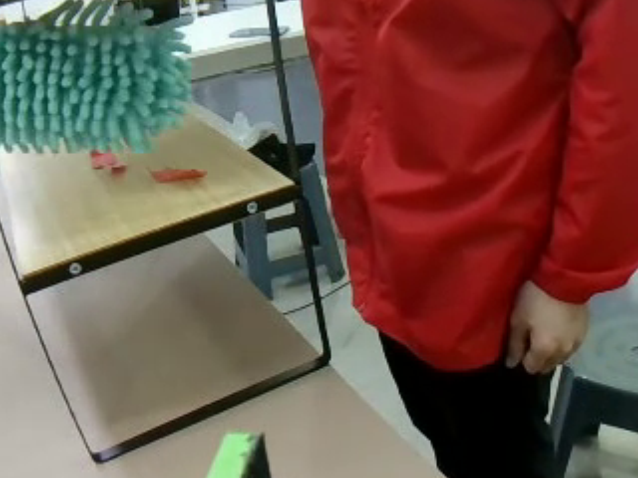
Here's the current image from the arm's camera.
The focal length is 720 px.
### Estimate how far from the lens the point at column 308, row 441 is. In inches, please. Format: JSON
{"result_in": 20.1}

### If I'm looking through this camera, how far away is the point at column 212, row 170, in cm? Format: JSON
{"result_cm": 55.7}

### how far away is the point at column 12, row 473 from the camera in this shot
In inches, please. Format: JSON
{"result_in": 20.1}

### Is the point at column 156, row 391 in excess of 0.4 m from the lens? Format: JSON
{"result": true}

